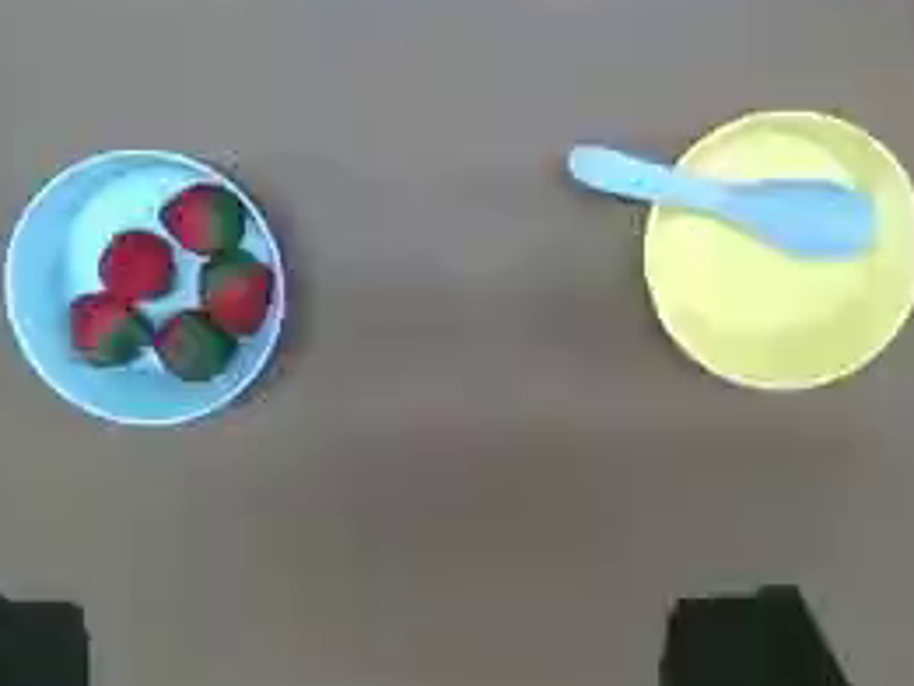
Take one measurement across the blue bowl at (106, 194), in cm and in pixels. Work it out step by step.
Real span ≈ 11.8 cm
Edges: (145, 152), (145, 425)
Span in the image = 425 − 152 = 273 px
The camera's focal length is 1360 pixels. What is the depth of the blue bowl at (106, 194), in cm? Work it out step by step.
Depth = focal length × real span / span in the image = 1360 × 11.8 / 273 = 58.8 cm
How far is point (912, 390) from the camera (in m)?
0.62
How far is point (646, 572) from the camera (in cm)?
63.5
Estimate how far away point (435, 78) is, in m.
0.61
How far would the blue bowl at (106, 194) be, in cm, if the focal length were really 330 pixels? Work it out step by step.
Depth = focal length × real span / span in the image = 330 × 11.8 / 273 = 14.3 cm
